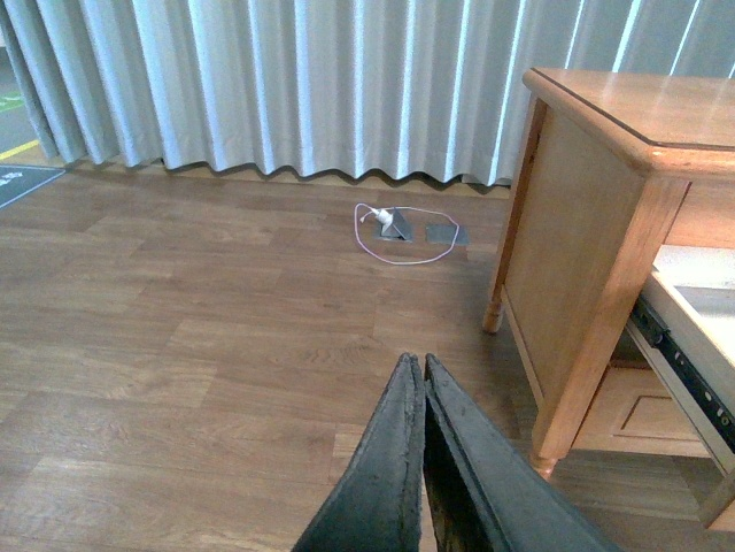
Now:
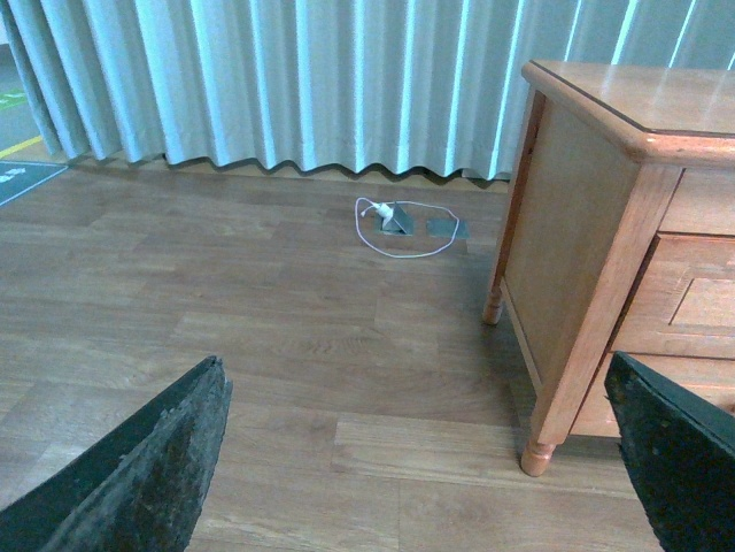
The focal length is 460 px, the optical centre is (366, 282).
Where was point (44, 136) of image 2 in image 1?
[41, 140]
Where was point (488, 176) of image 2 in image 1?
[488, 182]
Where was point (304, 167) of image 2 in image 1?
[303, 172]
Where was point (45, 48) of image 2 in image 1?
[43, 53]
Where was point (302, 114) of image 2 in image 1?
[301, 119]
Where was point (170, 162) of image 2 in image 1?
[168, 167]
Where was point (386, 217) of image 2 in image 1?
[385, 223]
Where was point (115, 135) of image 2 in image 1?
[113, 139]
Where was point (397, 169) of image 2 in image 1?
[397, 175]
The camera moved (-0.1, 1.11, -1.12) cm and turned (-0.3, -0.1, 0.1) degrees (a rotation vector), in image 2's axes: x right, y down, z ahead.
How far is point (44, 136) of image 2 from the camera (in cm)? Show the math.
In image 1: (41, 140)
Lens distortion: small
With the camera's turn undone = (41, 140) rotated by (0.3, 0.1, -0.1) degrees = (41, 138)
Disparity in x = 41 - 44 = -3 px, too small to triangulate
Estimated depth ≈ 158.4 cm
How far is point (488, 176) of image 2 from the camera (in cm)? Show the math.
In image 1: (488, 182)
Lens distortion: small
With the camera's turn undone = (488, 182) rotated by (0.3, 0.1, -0.1) degrees = (489, 179)
Disparity in y = 179 - 176 = 3 px, too small to triangulate
Estimated depth ≈ 154.5 cm
